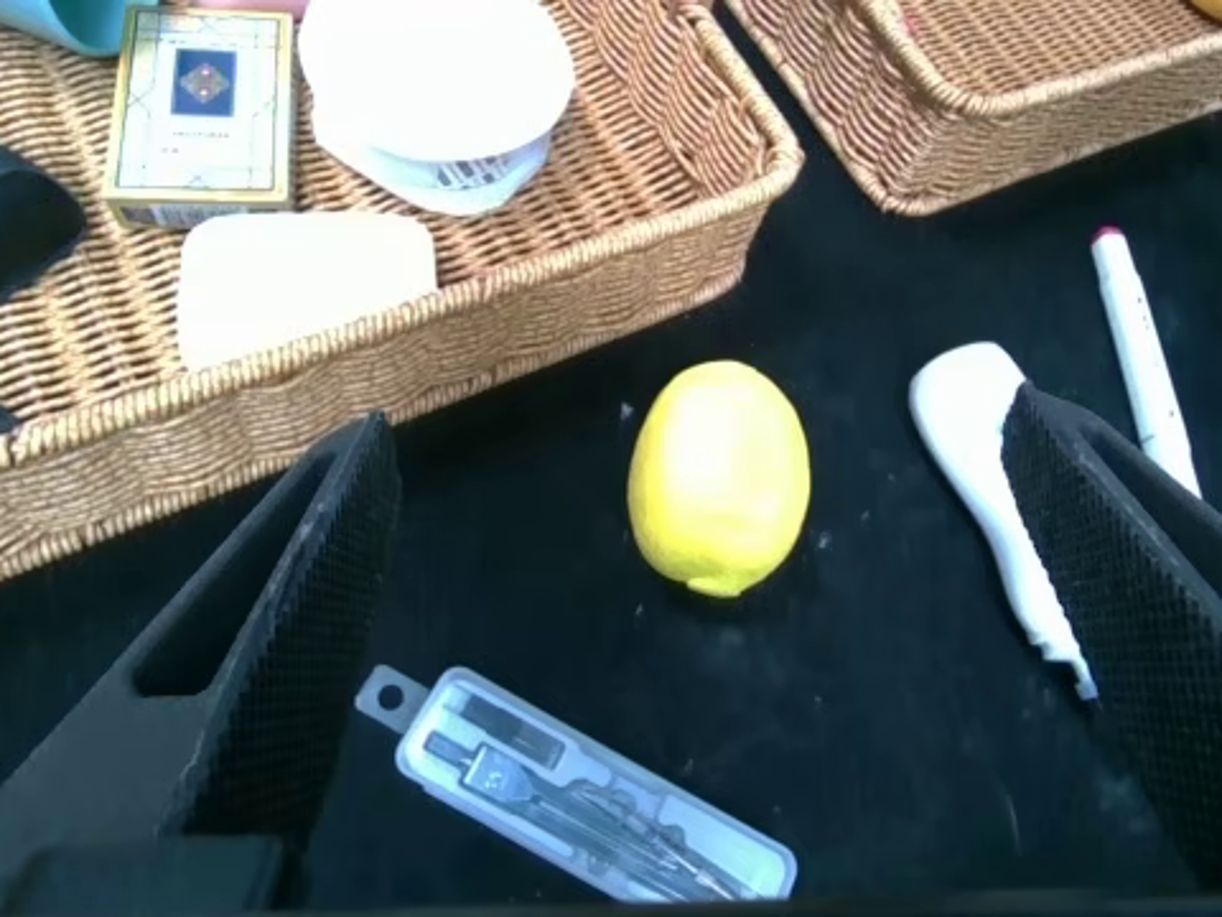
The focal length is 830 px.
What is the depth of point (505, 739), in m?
0.253
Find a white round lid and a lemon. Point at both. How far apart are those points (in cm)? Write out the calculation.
White round lid: pixel (449, 72), depth ≈ 32.0 cm
Lemon: pixel (719, 454), depth ≈ 26.1 cm
Difference across the image ≈ 17.9 cm
Depth difference = 32.0 − 26.1 = 5.9 cm
Total distance = √(difference across the image² + depth difference²) = √(17.9² + 5.9²) = 18.8 cm
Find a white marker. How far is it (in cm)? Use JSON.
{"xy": [1162, 429], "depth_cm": 35.9}
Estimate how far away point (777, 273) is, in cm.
37.0
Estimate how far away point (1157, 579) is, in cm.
8.7
